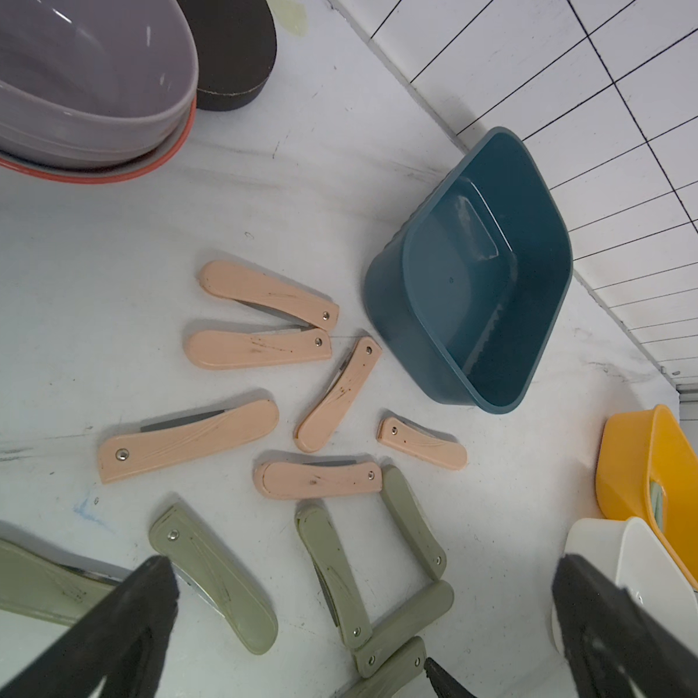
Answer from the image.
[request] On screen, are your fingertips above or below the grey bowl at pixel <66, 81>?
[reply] below
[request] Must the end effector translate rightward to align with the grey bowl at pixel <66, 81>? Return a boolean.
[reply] false
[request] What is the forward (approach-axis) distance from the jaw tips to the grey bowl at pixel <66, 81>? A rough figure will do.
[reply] 0.17 m
